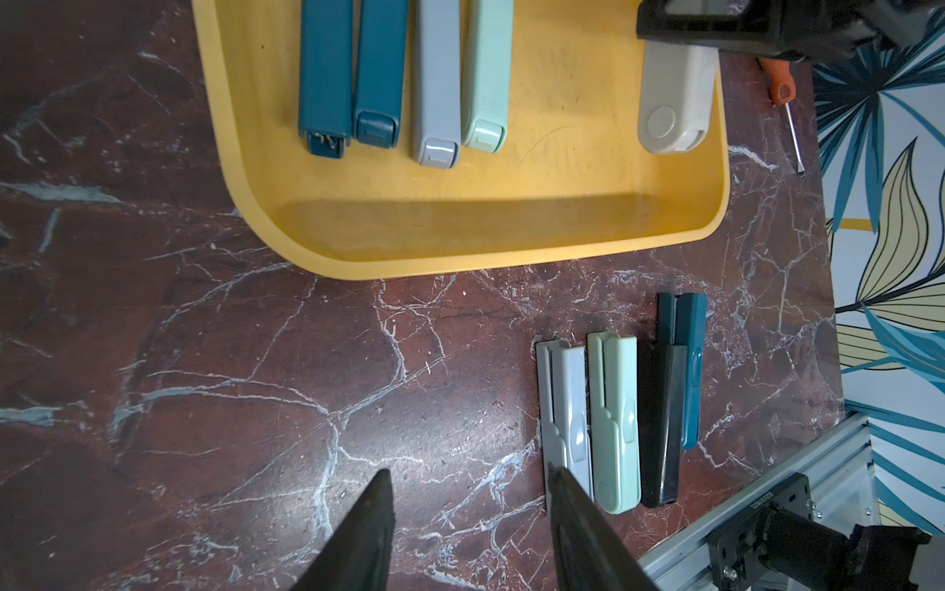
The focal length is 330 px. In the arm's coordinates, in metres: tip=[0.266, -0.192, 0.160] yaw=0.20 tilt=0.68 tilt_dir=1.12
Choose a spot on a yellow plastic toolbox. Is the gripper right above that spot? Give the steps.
Yellow plastic toolbox: at (572, 193)
Going straight down, the gripper lands at: (377, 385)
Offset right in the image ~ 0.166 m
Offset up in the image ~ 0.144 m
Image right, in the arm's axes = (cos(yaw), sin(yaw)) = (cos(0.20), sin(0.20)) = (0.980, 0.199)
Image up, in the arm's axes = (-sin(yaw), cos(yaw)) = (-0.199, 0.980)
Move = offset right * image right + offset up * image up = 0.166 * (0.980, 0.199) + 0.144 * (-0.199, 0.980) = (0.134, 0.174) m
Target = tip + move = (0.266, -0.192) + (0.134, 0.174) = (0.400, -0.018) m
Length of the move = sqrt(0.134**2 + 0.174**2) = 0.220 m
Lined up (within 0.02 m)? 0.220 >= 0.02, so no
